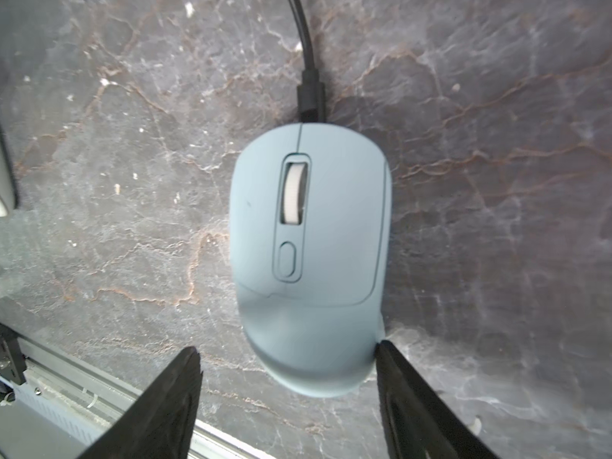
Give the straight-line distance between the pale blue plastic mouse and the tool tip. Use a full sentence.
The separation between the fingertips and the pale blue plastic mouse measures 7 cm.

